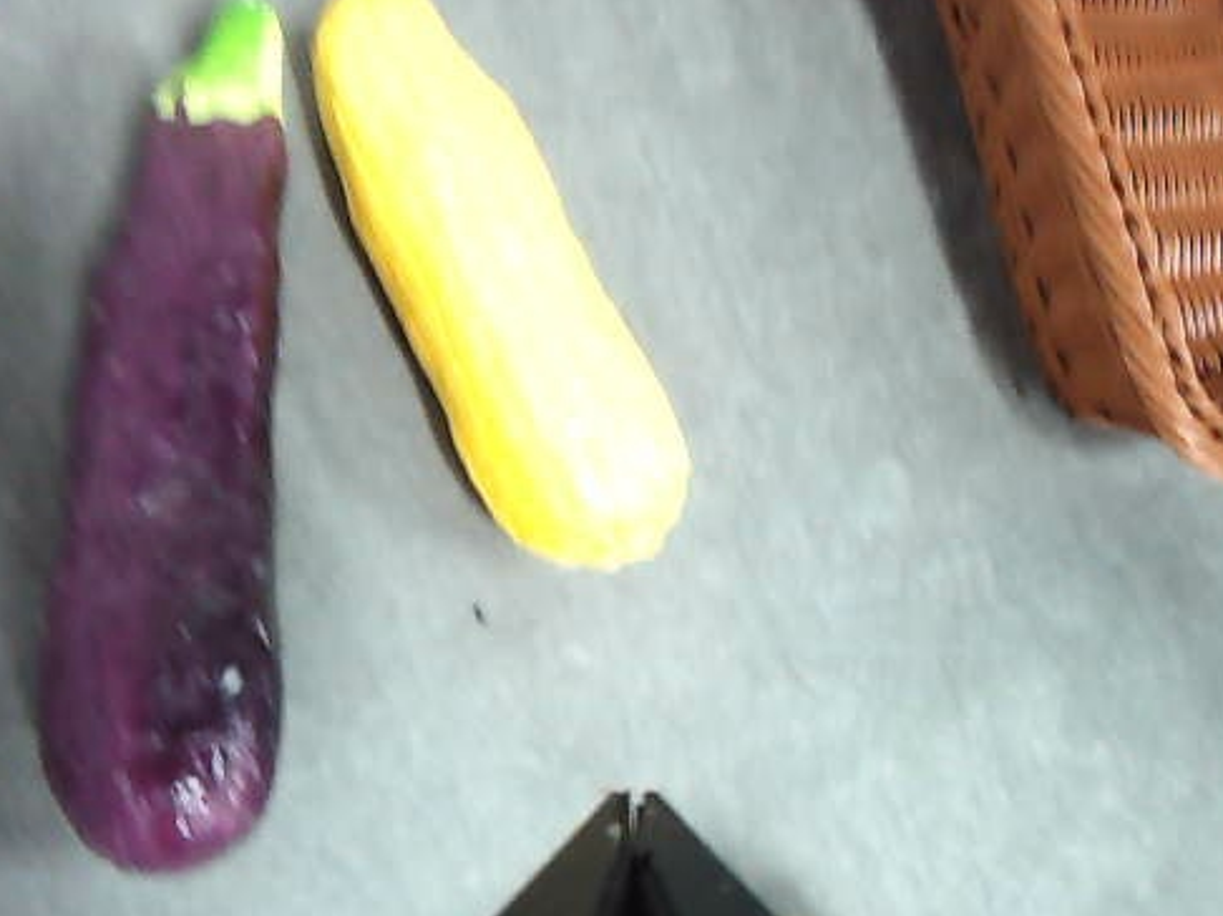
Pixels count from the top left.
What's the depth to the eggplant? 20.5 cm.
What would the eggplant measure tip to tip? 15.3 cm.
